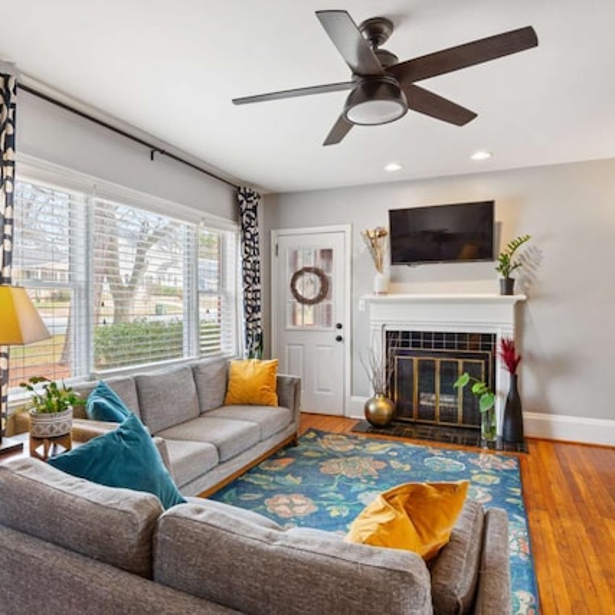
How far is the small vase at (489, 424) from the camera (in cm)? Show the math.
Endpoints: (488, 408), (488, 447)
Real span ≈ 34.8 cm
Apparent span = 447 − 408 = 39 px
Focal length ≈ 440 px
Depth = focal length × real span / apparent span = 440 × 34.8 / 39 = 392.6 cm
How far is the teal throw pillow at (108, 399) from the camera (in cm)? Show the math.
Endpoints: (92, 390), (123, 422)
Real span ≈ 24.4 cm
Apparent span = √((123 − 92)² + (422 − 390)²) = 45 px
Depth = focal length × real span / apparent span = 440 × 24.4 / 45 = 238.6 cm
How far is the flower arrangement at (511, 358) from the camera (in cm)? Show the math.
Endpoints: (501, 338), (517, 373)
Real span ≈ 34.4 cm
Apparent span = √((517 − 501)² + (373 − 338)²) = 38 px
Depth = focal length × real span / apparent span = 440 × 34.4 / 38 = 398.3 cm
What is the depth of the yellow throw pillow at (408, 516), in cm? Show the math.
Endpoints: (353, 520), (457, 520)
Real span ≈ 24.8 cm
Apparent span = 457 − 353 = 104 px
Depth = focal length × real span / apparent span = 440 × 24.8 / 104 = 104.9 cm
